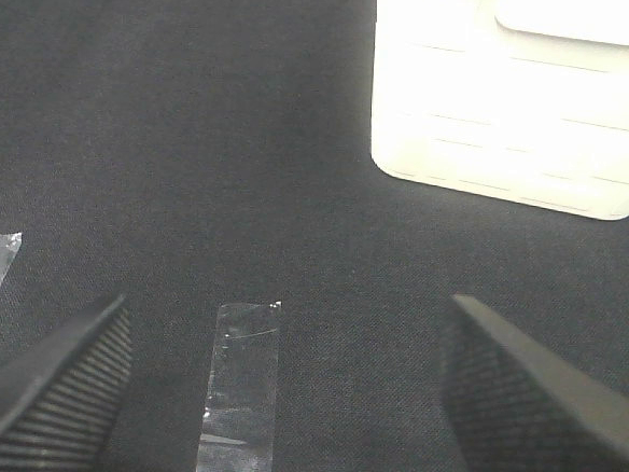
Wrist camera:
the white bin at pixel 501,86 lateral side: right
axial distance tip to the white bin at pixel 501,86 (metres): 0.252
